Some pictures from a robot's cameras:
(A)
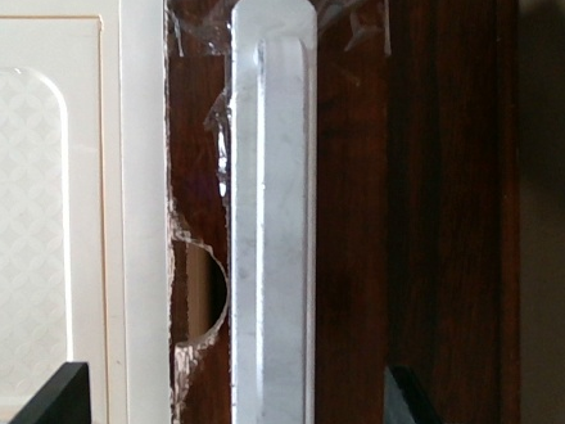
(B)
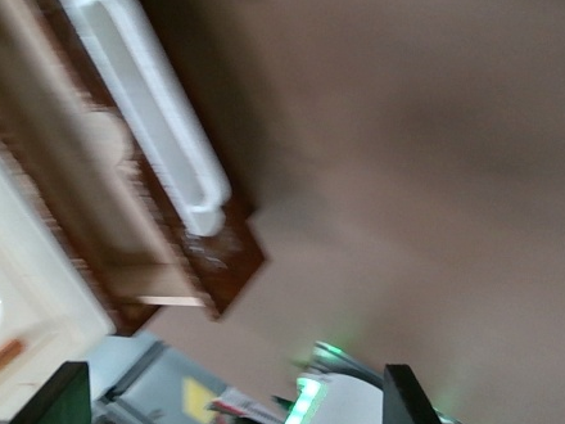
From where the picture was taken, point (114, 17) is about 317 mm away.
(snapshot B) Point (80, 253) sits 421 mm from the camera.
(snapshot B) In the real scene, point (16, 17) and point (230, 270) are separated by 269 mm, point to point.
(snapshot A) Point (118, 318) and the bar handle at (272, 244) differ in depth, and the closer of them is the bar handle at (272, 244).
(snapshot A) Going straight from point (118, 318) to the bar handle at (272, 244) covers 194 mm.
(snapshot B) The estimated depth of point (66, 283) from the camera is 421 mm.
